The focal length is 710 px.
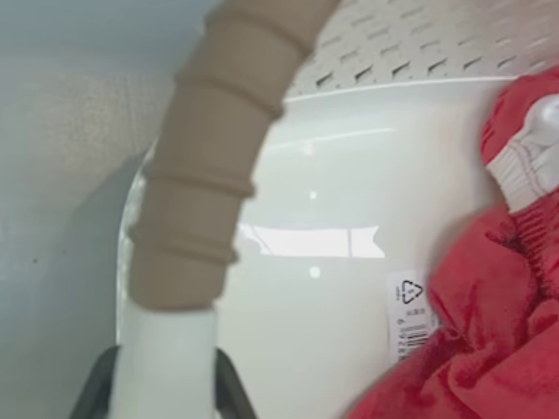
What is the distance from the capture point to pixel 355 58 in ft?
0.624

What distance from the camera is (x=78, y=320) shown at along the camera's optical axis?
22.0 centimetres

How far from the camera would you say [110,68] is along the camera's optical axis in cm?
23.2

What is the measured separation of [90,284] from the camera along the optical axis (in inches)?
8.75

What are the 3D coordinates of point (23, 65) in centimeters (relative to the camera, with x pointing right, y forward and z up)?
(-8.0, 22.4, 4.6)

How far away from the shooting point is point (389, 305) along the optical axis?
0.717 ft

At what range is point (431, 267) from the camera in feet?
0.731

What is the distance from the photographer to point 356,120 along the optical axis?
0.217 metres

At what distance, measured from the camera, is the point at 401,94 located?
0.217 m

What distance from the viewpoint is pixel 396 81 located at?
0.698 ft

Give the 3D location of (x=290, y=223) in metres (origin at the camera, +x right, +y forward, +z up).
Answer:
(0.003, 0.212, -0.005)
